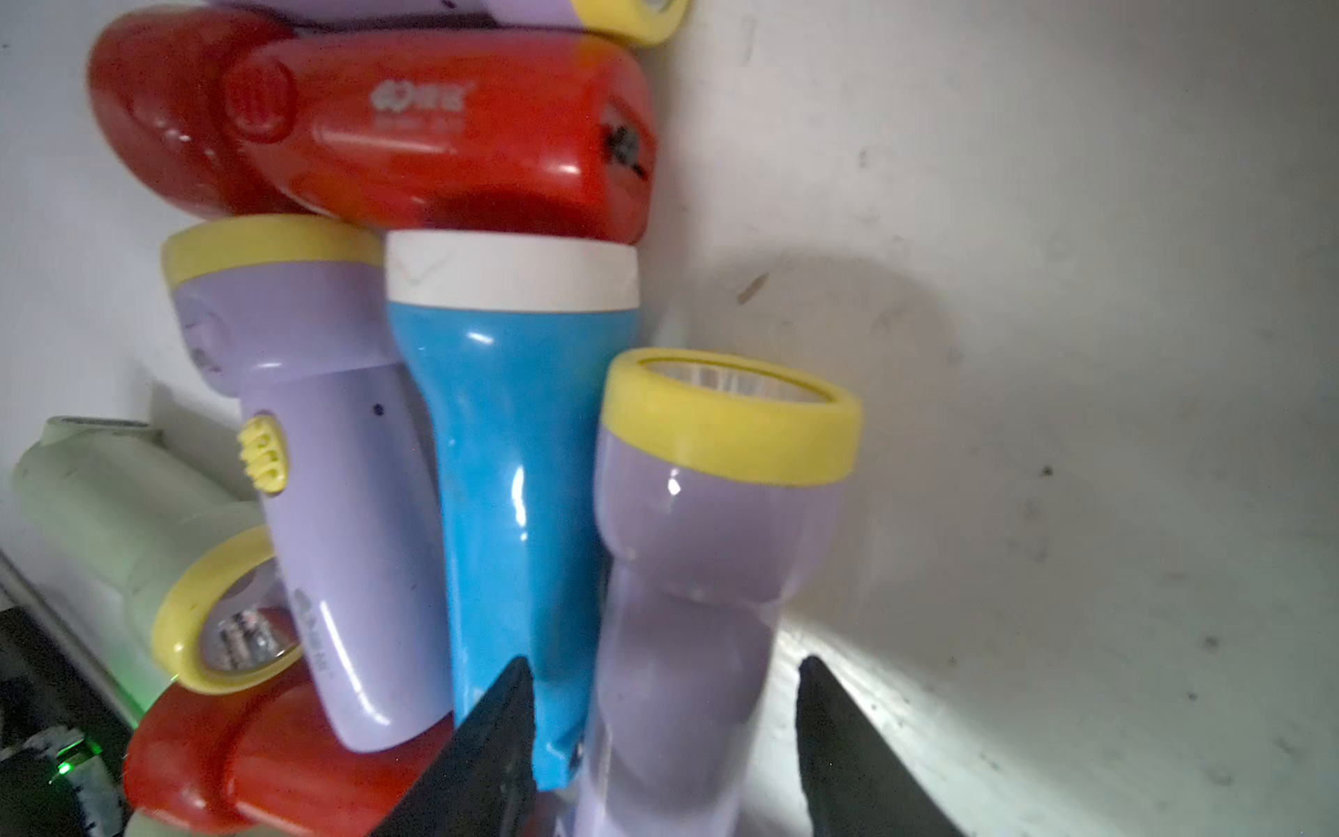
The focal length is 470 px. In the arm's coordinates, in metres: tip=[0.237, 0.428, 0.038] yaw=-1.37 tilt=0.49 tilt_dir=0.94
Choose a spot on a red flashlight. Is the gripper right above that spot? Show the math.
Red flashlight: at (411, 129)
Going straight down, the gripper lands at: (668, 681)
Error right in the picture: about -0.043 m
Error up in the picture: about 0.098 m
Picture right, in the arm's axes = (cos(yaw), sin(yaw)) = (cos(-1.37), sin(-1.37)) = (0.199, -0.980)
Picture up, in the arm's axes = (-sin(yaw), cos(yaw)) = (0.980, 0.199)
Move = error right * picture right + error up * picture up = -0.043 * (0.199, -0.980) + 0.098 * (0.980, 0.199) = (0.087, 0.062) m
New position = tip + move = (0.237, 0.428) + (0.087, 0.062) = (0.324, 0.490) m
Distance to move = sqrt(0.087^2 + 0.062^2) = 0.107 m
Lined up (within 0.02 m)? 0.107 >= 0.02, so no
